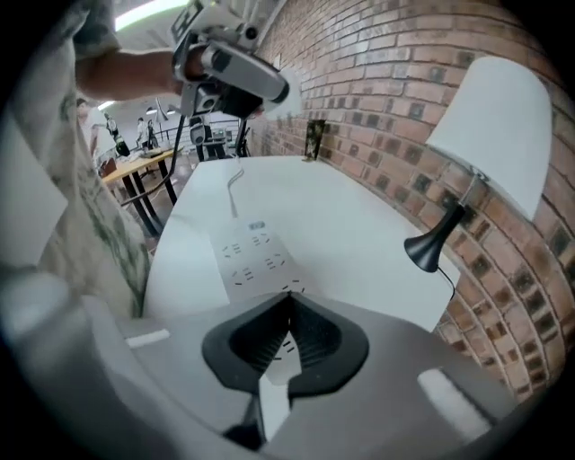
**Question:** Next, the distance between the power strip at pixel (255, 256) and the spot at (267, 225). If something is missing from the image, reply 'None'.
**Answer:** 2.4 inches

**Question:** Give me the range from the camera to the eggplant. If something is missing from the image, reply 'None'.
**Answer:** None

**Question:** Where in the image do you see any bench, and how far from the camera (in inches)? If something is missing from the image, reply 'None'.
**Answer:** (341, 215), 11.9 inches

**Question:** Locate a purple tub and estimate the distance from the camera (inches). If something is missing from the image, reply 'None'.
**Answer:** None

